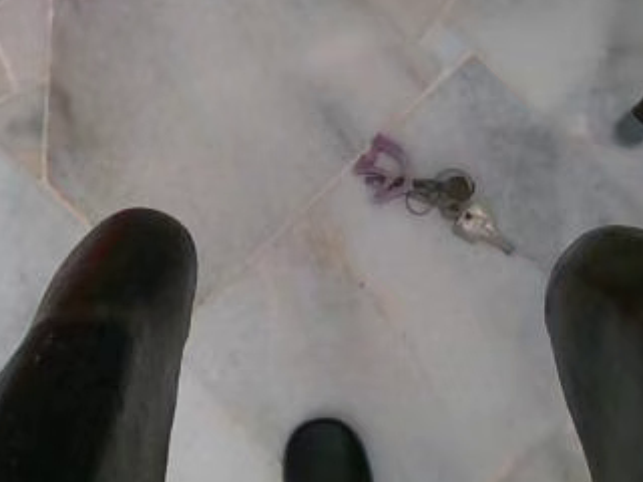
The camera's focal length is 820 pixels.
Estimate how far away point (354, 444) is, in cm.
65.8
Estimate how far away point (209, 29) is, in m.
0.723
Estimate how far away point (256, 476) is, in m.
0.662
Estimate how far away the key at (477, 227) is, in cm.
69.4
